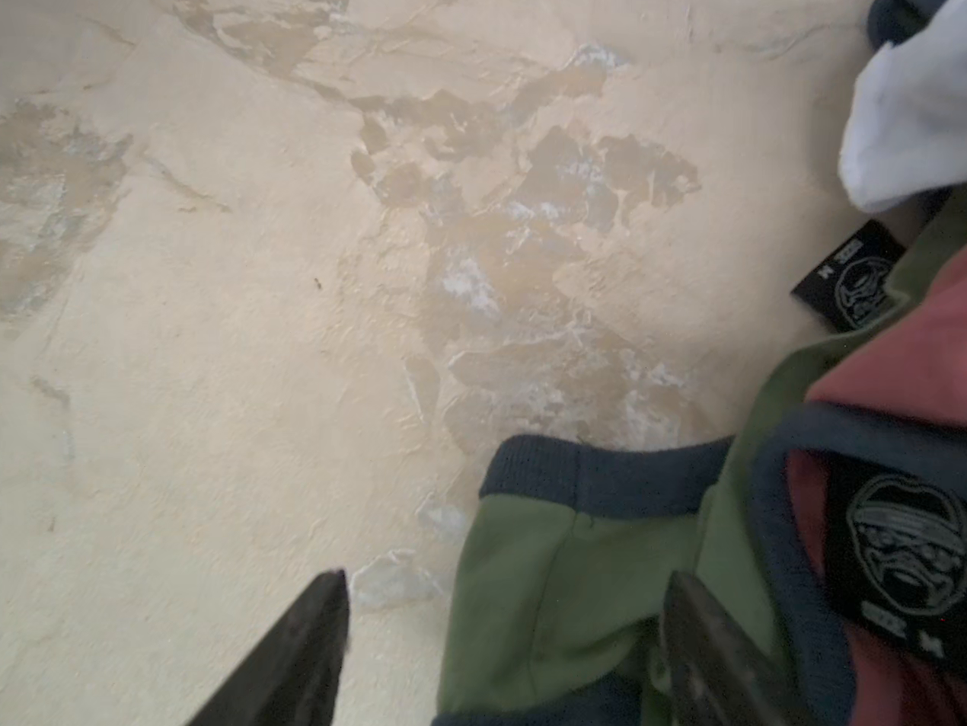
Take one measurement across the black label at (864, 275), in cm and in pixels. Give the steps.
True size: about 3.8 cm
Opposite edges: (820, 320), (899, 241)
Size in the image = sqrt((899 - 820)^2 + (320 - 241)^2) = 112 px
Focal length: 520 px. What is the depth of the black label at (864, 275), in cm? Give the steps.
Depth = focal length * true size / size in the image = 520 * 3.8 / 112 = 17.6 cm
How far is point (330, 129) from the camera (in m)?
0.200
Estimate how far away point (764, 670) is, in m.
0.071
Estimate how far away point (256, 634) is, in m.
0.146
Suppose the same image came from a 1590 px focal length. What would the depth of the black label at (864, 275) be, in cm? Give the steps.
Depth = focal length * true size / size in the image = 1590 * 3.8 / 112 = 53.9 cm
